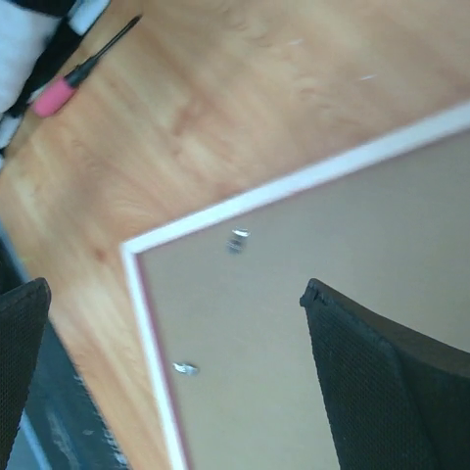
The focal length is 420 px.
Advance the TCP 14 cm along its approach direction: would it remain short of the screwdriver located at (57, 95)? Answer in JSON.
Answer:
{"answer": true}
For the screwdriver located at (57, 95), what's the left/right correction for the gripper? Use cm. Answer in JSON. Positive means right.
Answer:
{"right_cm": -14.5}
